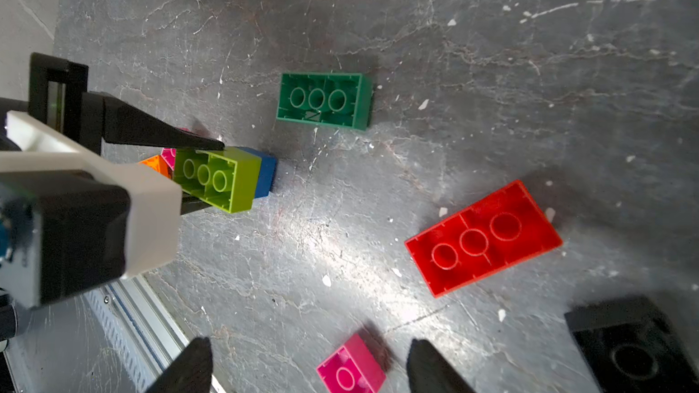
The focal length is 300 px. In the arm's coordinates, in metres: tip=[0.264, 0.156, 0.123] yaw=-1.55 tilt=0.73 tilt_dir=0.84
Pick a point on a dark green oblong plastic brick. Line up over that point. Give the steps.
Dark green oblong plastic brick: pixel (322, 100)
Spot straight below the gripper: (417, 265)
Error right in the image ≈ -0.063 m
Error up in the image ≈ 0.103 m
Image right, in the arm's axes = (cos(yaw), sin(yaw)) = (cos(-1.55), sin(-1.55)) = (0.021, -1.000)
Image up, in the arm's axes = (-sin(yaw), cos(yaw)) = (1.000, 0.021)
Move = error right × image right + error up × image up = -0.063 × (0.021, -1.000) + 0.103 × (1.000, 0.021) = (0.102, 0.065) m
New position = tip + move = (0.264, 0.156) + (0.102, 0.065) = (0.366, 0.221) m
Distance to move = √(0.102² + 0.065²) = 0.121 m
Lined up to begin with (within 0.02 m)? 0.121 ≥ 0.02, so no
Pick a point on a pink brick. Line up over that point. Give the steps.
Pink brick: pixel (352, 374)
Spot straight below the gripper: (417, 265)
Error right in the image ≈ -0.036 m
Error up in the image ≈ -0.068 m
Image right, in the arm's axes = (cos(yaw), sin(yaw)) = (cos(-1.55), sin(-1.55)) = (0.021, -1.000)
Image up, in the arm's axes = (-sin(yaw), cos(yaw)) = (1.000, 0.021)
Move = error right × image right + error up × image up = -0.036 × (0.021, -1.000) + (-0.068) × (1.000, 0.021) = (-0.069, 0.035) m
New position = tip + move = (0.264, 0.156) + (-0.069, 0.035) = (0.195, 0.191) m
Distance to move = √((-0.069)² + 0.035²) = 0.077 m
Lined up to begin with (within 0.02 m)? 0.077 ≥ 0.02, so no
